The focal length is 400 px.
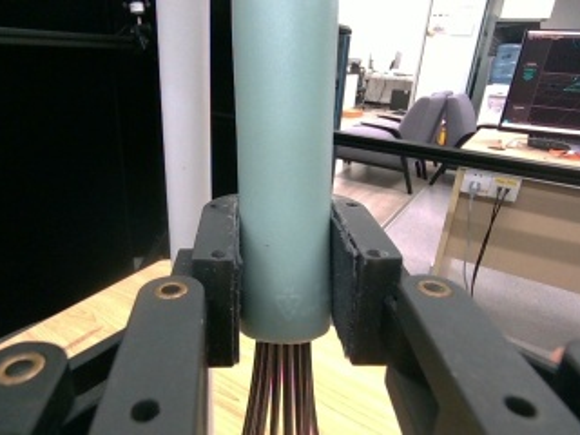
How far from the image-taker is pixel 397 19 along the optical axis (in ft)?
13.04

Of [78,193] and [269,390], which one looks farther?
[78,193]

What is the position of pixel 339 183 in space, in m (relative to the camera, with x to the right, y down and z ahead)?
(0.414, -0.285, 3.385)

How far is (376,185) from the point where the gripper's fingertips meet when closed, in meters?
3.34

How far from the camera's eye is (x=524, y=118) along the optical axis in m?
1.51

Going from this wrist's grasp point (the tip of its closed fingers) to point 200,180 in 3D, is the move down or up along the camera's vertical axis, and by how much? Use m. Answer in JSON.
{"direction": "up", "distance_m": 0.022}

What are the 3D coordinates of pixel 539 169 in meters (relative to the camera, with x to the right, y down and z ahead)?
(0.584, -0.113, 0.972)

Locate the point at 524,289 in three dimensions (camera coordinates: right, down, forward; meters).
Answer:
(1.143, 0.350, 2.016)

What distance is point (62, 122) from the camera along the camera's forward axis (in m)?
1.12

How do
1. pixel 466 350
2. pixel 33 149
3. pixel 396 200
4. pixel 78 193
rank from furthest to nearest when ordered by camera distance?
pixel 396 200
pixel 78 193
pixel 33 149
pixel 466 350

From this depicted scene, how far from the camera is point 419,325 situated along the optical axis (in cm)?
6.6

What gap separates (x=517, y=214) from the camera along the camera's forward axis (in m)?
1.37

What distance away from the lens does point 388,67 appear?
416.3 centimetres

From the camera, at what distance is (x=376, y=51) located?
417.0 cm

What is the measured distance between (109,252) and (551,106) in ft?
5.51

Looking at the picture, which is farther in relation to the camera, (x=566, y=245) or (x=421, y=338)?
(x=566, y=245)

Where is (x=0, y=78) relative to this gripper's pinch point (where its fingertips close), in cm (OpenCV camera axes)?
(-73.7, -36.2, 82.9)

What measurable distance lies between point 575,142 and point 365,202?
1.58m

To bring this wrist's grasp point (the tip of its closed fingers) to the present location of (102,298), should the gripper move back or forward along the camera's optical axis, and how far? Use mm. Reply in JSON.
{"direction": "forward", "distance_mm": 471}

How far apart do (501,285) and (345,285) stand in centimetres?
223.1

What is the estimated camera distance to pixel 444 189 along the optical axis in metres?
3.39

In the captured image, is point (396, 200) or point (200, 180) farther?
point (396, 200)

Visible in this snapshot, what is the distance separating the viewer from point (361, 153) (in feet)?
10.72

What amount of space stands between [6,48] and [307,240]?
1.19 metres

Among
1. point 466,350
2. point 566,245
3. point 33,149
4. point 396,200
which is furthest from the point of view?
point 396,200

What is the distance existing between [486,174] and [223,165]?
0.92 metres

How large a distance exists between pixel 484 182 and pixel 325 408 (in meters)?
1.16
